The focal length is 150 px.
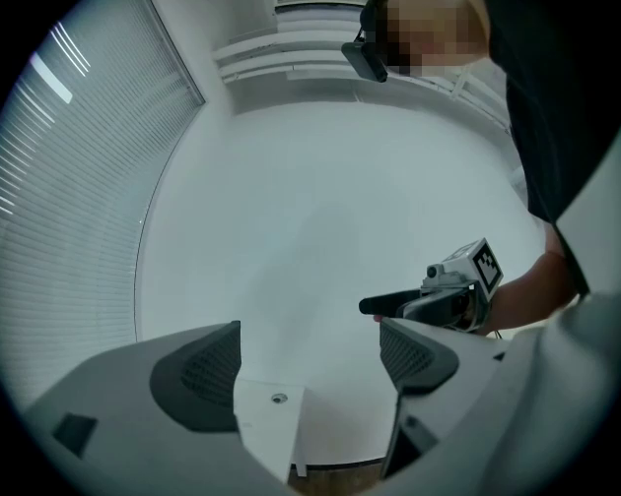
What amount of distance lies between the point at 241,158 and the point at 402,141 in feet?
3.55

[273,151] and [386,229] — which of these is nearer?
[386,229]

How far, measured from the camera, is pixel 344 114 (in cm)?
86.9

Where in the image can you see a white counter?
(268,414)

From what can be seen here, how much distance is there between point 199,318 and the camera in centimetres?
58.4

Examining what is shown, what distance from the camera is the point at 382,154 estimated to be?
76.6 cm

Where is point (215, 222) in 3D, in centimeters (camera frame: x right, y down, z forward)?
(-49.3, -13.0, 69.2)

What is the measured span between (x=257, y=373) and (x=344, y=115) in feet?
5.40

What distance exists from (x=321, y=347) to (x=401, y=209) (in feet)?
2.47

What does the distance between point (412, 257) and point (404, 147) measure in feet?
2.48

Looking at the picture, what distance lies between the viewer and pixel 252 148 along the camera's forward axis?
2.658 feet

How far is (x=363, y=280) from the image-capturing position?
23.85 inches

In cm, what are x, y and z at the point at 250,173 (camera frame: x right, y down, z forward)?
(-33.7, -42.0, 75.7)

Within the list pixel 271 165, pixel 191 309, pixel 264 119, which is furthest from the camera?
pixel 264 119

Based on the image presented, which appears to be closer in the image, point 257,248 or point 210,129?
point 257,248

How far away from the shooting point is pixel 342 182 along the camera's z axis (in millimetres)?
720

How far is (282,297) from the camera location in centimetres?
60.1

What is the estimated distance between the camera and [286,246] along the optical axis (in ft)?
2.14

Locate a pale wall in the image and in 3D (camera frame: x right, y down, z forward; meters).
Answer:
(320, 213), at (0.048, -0.164, 0.683)
